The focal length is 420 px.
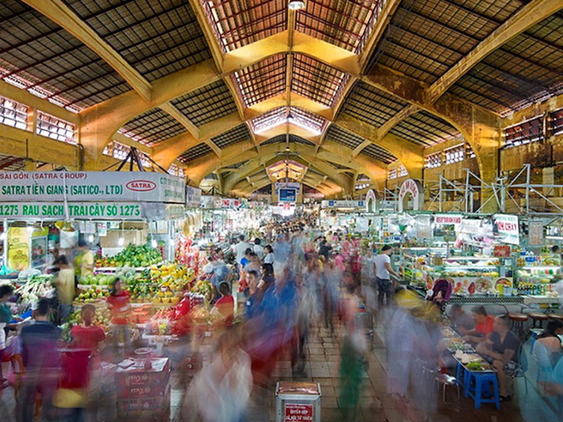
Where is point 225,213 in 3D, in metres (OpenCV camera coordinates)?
(-2.22, 0.08, 16.74)

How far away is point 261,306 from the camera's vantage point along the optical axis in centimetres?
503

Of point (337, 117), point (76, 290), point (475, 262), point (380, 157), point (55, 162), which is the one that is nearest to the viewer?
point (76, 290)

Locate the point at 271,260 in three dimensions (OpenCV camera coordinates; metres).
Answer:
(-0.21, 1.10, 9.34)

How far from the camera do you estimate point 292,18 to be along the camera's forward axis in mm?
11526

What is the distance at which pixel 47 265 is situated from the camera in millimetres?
8123

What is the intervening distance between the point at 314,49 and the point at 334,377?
392 inches

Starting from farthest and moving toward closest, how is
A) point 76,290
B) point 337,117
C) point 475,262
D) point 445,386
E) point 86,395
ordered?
point 337,117, point 475,262, point 76,290, point 445,386, point 86,395

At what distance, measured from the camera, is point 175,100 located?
1469 cm

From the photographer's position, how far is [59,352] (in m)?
3.60

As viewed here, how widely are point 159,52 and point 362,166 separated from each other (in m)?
15.8

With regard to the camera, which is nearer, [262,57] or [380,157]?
[262,57]

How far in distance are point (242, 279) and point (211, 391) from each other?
563 centimetres

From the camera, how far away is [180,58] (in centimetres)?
1187

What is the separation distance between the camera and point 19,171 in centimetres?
487

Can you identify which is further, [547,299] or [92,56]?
[92,56]

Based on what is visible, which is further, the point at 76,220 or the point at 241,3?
the point at 241,3

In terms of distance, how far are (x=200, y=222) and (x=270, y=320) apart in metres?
8.83

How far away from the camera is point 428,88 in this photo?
13.0 m

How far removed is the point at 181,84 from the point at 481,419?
447 inches

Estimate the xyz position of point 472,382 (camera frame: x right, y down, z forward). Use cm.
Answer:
(223, 200, 487)

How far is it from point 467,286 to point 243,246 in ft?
17.3

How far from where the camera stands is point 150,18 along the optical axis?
9158mm
